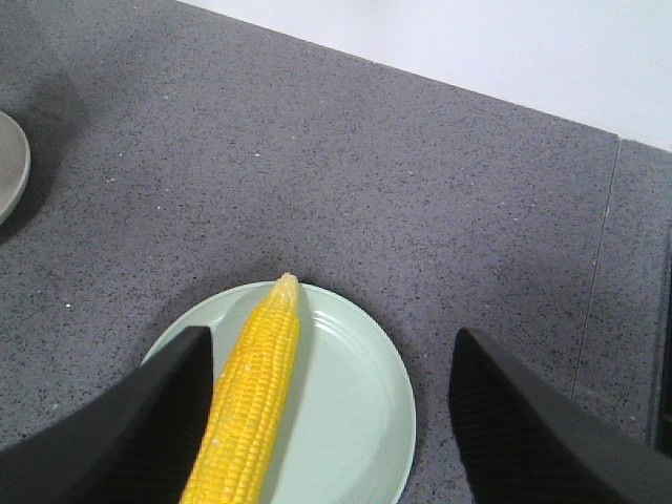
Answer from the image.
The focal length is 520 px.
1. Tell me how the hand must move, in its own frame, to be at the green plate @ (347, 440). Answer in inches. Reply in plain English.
The TCP reaches the green plate @ (347, 440) after a tool-frame translation of 0.4 inches to the right, 6.9 inches down and 6.6 inches forward.
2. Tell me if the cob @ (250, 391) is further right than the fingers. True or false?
false
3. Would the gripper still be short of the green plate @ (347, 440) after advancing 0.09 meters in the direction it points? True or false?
true
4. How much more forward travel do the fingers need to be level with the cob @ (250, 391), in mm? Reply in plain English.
Projected onto the approach axis, the distance from the fingertips to the cob @ (250, 391) comes to 172 millimeters.
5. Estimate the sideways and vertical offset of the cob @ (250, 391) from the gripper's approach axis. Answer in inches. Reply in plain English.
To center the cob @ (250, 391) on the tool axis, the gripper moves 2.0 inches to the left and 5.5 inches down.
